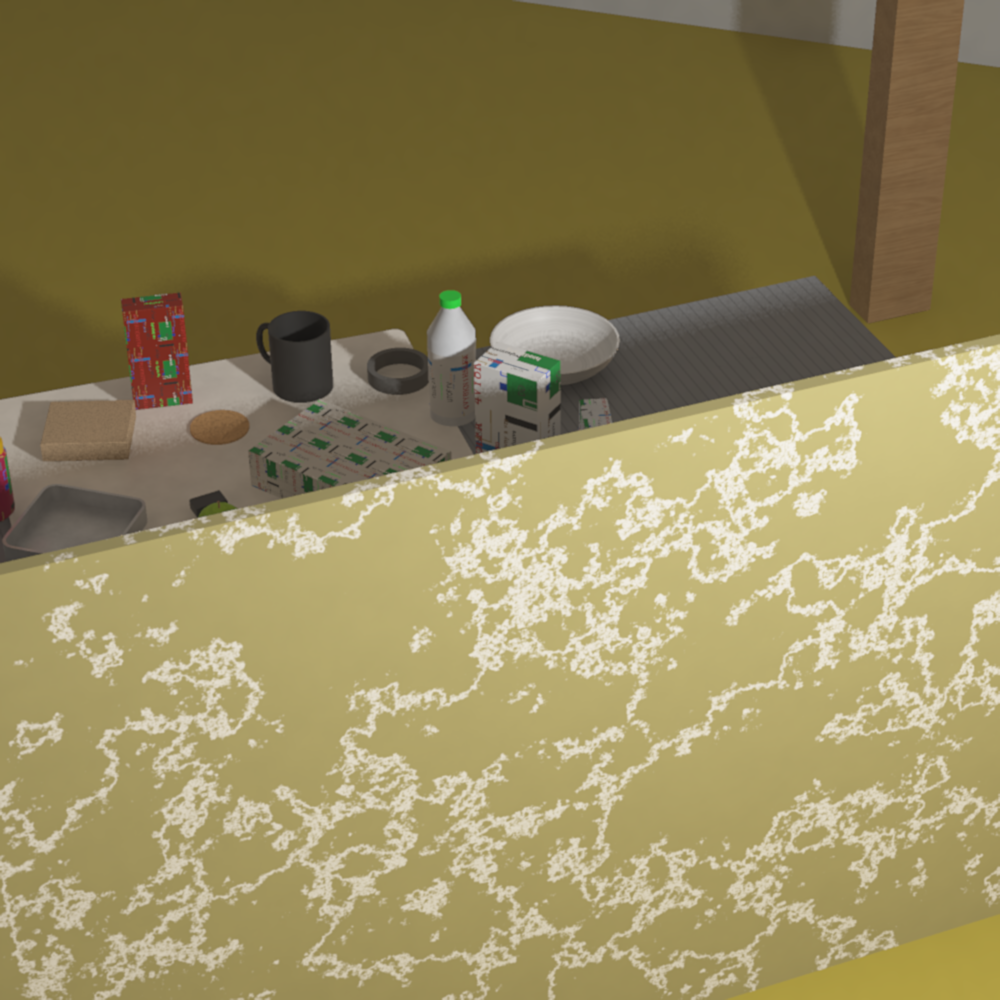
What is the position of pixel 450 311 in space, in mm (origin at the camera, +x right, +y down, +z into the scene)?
(-69, -263, 3272)

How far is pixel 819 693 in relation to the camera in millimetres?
3056

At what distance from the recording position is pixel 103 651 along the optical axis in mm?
2587

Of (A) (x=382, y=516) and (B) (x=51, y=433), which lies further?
(B) (x=51, y=433)

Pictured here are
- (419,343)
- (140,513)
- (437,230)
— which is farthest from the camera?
(437,230)

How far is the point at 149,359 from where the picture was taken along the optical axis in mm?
3358

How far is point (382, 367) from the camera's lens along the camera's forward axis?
348.8 centimetres

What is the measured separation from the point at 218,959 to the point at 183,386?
0.89m

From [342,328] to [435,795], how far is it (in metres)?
2.08

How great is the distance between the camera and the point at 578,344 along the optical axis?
3.52 meters

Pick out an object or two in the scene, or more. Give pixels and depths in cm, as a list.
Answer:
- tray (72, 520): 317.9 cm
- box (515, 397): 320.0 cm

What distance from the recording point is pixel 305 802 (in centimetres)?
282.4

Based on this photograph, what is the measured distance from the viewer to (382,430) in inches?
127.78

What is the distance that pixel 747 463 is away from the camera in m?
2.79

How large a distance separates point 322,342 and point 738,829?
35.88 inches

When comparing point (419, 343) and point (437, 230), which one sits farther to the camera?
point (437, 230)

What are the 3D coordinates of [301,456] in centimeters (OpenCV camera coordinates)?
(-27.1, -5.9, 319.6)

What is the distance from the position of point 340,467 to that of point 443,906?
0.61m
